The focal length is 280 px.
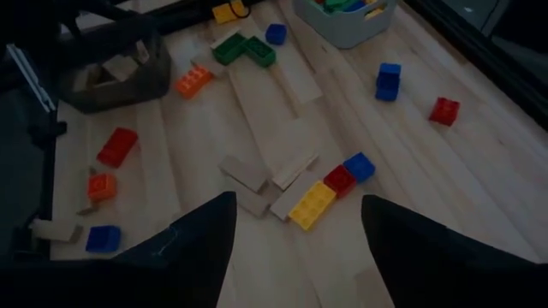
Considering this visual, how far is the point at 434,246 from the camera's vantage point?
0.066 meters

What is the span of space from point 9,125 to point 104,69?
8.51 inches

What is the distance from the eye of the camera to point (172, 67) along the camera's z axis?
553 mm

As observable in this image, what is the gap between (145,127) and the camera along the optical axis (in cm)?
48.6

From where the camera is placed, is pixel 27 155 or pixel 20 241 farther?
pixel 27 155

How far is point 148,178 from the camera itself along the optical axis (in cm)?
43.5

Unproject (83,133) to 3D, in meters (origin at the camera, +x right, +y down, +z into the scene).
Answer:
(-0.349, -0.039, 0.498)

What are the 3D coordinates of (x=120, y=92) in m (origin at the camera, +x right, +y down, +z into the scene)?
(-0.278, -0.112, 0.492)

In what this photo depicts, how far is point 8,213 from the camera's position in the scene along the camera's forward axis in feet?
1.399

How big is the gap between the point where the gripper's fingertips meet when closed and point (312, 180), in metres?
0.276

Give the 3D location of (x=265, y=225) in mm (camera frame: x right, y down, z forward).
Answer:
(-15, 95, 377)

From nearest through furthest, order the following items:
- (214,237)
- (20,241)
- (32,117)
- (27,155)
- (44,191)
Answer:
(214,237), (20,241), (44,191), (27,155), (32,117)

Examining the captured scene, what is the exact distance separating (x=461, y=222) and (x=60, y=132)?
25.89 inches

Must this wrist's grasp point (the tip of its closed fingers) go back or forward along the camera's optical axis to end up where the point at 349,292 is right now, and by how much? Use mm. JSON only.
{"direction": "forward", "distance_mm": 216}

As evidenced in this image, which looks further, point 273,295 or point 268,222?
point 268,222

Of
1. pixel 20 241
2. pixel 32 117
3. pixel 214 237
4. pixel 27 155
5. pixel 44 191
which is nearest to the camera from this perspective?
pixel 214 237

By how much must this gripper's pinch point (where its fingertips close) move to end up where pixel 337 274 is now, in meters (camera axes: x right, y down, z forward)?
(0.064, 0.126, 0.227)

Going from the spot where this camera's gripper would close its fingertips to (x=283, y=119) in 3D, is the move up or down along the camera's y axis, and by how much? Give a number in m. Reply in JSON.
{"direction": "up", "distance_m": 0.078}

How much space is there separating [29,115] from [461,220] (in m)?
0.756

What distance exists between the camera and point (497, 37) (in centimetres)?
154.9

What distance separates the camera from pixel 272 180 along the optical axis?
1.290 feet

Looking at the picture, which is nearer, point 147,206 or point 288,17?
point 147,206

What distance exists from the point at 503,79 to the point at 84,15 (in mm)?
848

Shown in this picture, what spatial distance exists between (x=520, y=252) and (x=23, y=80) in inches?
35.49

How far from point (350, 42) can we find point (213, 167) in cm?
33.1

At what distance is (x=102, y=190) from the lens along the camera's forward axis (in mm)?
411

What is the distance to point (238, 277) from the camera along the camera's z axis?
0.348 m
